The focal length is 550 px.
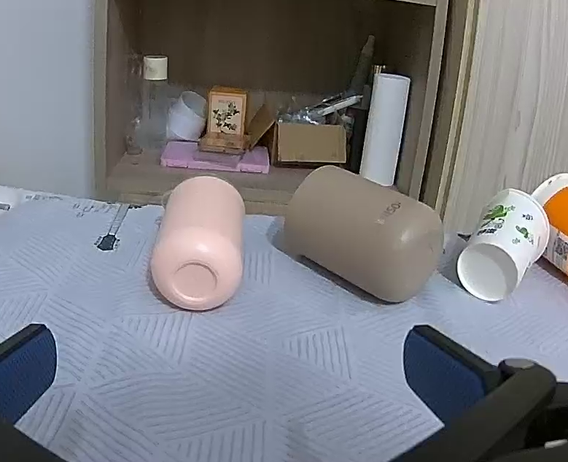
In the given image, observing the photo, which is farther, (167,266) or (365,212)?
(365,212)

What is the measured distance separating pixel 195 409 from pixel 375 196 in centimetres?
19.8

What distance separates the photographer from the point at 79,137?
1104mm

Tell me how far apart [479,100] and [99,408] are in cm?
63.5

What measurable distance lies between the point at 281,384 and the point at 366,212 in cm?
13.8

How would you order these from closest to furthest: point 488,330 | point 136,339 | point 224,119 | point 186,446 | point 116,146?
1. point 186,446
2. point 136,339
3. point 488,330
4. point 116,146
5. point 224,119

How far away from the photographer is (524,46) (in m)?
0.673

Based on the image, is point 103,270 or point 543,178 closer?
point 103,270

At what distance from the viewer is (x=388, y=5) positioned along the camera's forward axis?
0.908m

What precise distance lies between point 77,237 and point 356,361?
0.812ft

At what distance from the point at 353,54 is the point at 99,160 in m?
0.519

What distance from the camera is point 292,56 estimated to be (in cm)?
99.2

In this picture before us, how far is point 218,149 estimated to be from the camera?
2.858 ft

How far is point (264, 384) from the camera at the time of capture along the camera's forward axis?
303 mm

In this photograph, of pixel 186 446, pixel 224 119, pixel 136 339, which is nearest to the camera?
pixel 186 446

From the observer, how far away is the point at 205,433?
26.0 cm

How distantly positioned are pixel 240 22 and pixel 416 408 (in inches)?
32.84

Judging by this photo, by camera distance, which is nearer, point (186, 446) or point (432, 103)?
point (186, 446)

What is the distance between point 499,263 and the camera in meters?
0.400

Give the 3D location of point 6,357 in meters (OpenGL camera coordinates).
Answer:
(-0.063, -0.030, -0.111)

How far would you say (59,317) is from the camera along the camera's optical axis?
13.05 inches

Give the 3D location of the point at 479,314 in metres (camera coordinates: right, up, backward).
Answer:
(0.151, -0.065, -0.398)

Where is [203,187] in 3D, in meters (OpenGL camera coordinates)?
(-0.059, 0.032, -0.401)
